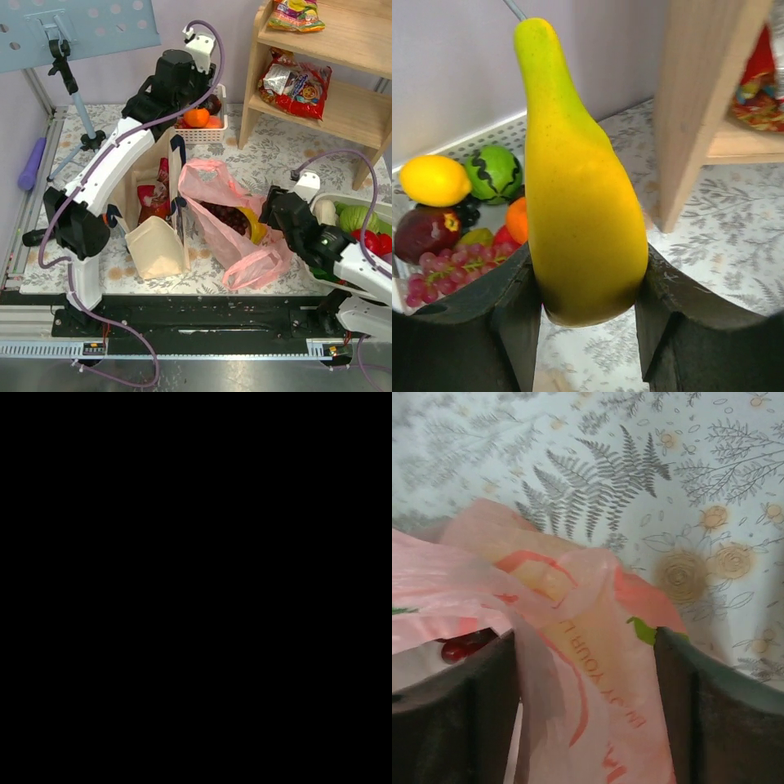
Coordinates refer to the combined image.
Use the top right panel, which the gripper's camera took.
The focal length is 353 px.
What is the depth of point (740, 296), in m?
0.453
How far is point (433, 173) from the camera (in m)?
0.423
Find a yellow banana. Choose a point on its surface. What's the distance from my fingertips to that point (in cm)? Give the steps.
Where the fingertips would meet: pixel (588, 244), depth ≈ 14.9 cm
Yellow banana: pixel (577, 188), depth ≈ 8.6 cm
Ahead = object depth - fingertip depth = 8.6 - 14.9 = -6.3 cm
Right of the fingertips ≈ -0.2 cm
Down from the fingertips ≈ -2.2 cm
Straight-line distance = √(ahead² + right² + down²) = √((-6.3)² + (-0.2)² + (-2.2)²) = 6.7 cm
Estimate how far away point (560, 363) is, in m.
0.437
